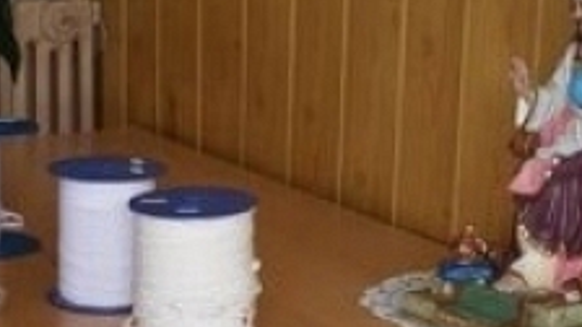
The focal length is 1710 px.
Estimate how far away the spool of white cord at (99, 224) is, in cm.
164.0
